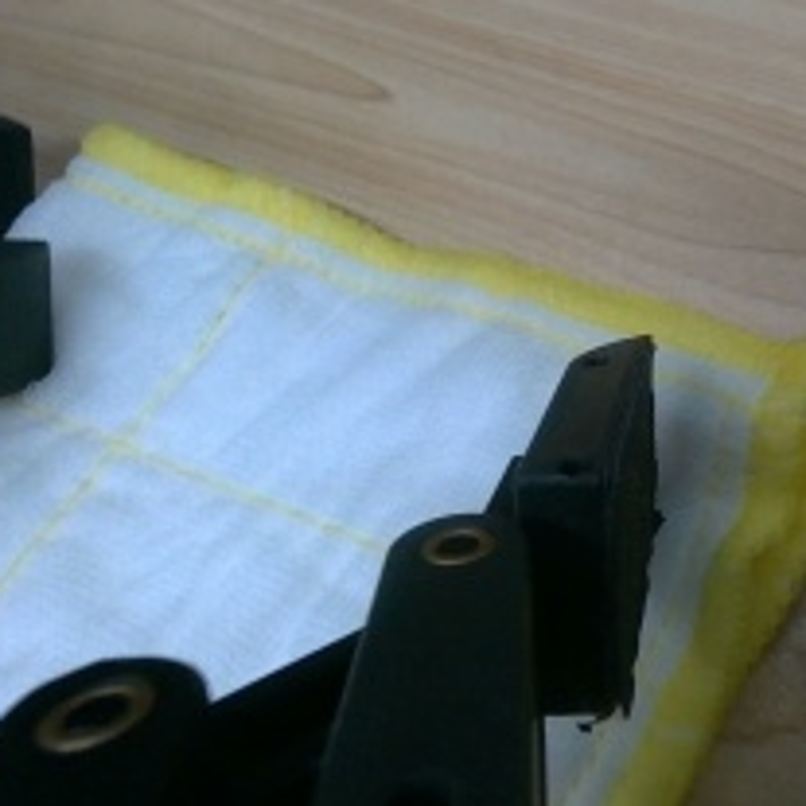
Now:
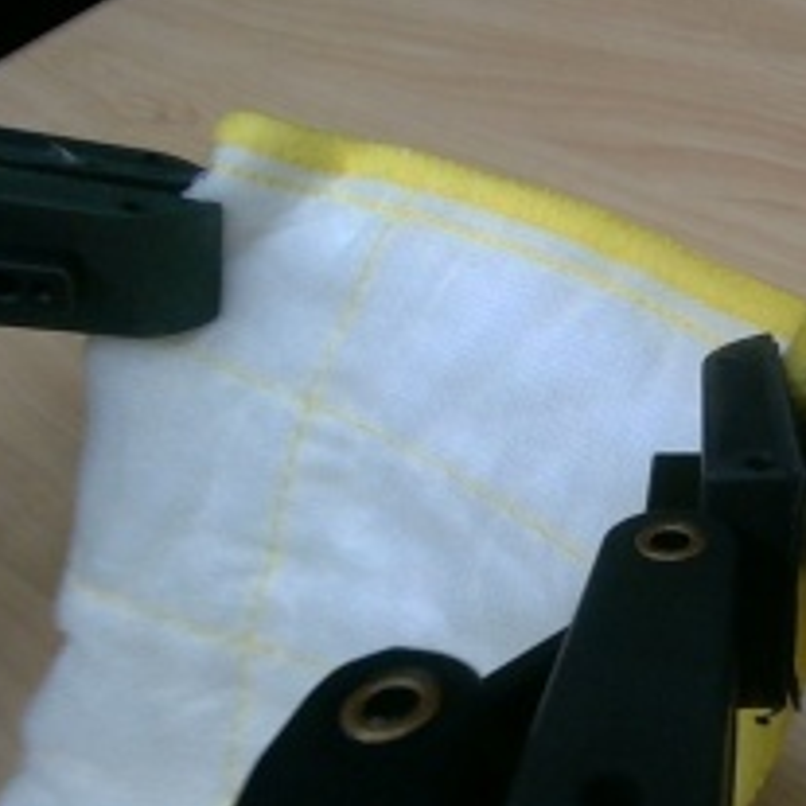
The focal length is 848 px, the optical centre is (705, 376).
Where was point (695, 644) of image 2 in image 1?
on the gripper
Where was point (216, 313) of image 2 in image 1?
moved
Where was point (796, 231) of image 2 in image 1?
out of view
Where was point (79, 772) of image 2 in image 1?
out of view
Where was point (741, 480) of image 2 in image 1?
on the gripper
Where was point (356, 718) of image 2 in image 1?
on the gripper
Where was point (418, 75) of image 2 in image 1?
out of view
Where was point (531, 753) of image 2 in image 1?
on the gripper
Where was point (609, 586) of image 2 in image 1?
on the gripper
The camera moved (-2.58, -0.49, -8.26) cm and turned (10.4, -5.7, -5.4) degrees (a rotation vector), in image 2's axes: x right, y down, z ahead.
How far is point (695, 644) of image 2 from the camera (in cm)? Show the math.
Same point in image 1: it moves with the camera, so can't triangulate
Estimated depth ≈ 5.9 cm
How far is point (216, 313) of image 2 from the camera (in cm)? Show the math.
Same point in image 1: it moved, so can't triangulate
Estimated depth ≈ 13.4 cm
